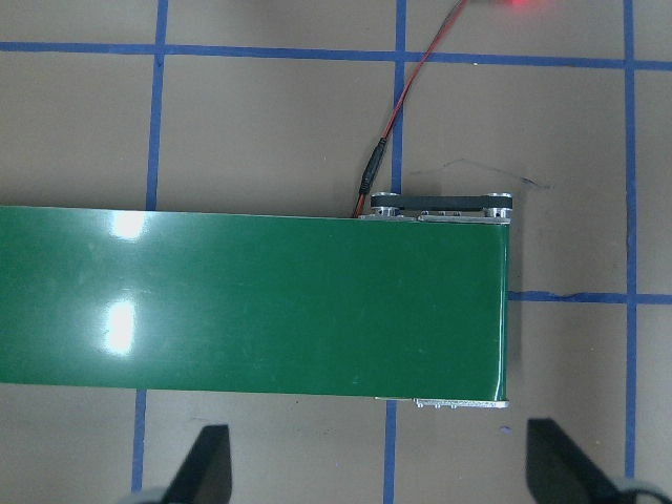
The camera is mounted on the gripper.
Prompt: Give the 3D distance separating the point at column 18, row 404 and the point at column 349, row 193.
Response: Roughly 38.1 cm in a straight line.

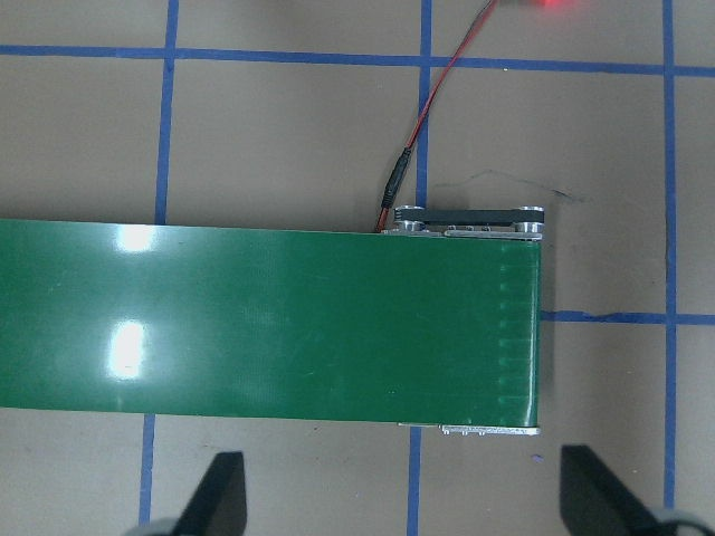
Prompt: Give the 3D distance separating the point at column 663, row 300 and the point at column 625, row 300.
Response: Roughly 3.6 cm in a straight line.

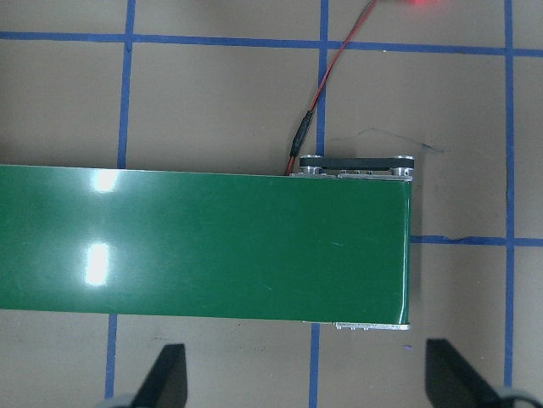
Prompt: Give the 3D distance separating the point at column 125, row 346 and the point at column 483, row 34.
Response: Roughly 58.2 cm in a straight line.

